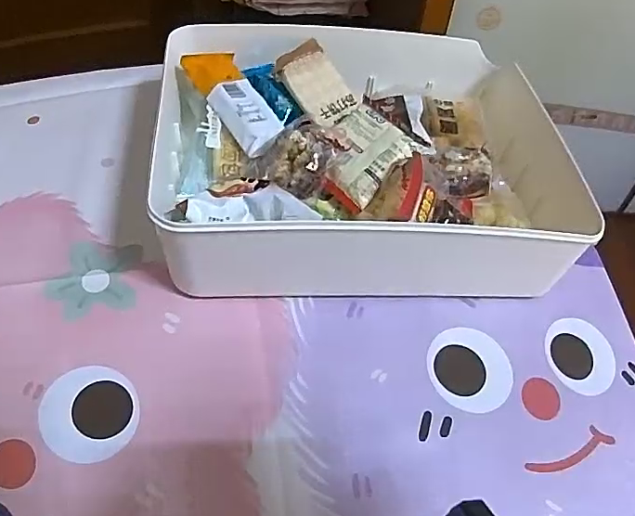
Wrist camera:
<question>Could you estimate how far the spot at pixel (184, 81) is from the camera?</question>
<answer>45.8 centimeters.</answer>
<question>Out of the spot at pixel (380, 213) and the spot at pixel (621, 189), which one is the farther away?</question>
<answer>The spot at pixel (621, 189).</answer>
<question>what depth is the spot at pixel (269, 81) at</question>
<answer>47.9 centimeters.</answer>
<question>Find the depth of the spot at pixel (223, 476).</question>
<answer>32.1 centimeters.</answer>
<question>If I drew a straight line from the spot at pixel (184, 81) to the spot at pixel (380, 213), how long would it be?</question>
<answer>19.7 centimeters.</answer>
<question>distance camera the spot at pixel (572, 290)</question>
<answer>44.9 centimeters.</answer>
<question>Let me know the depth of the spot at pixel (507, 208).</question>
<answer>44.3 centimeters.</answer>
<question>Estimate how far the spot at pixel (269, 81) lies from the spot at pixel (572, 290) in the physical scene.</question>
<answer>30.9 centimeters.</answer>
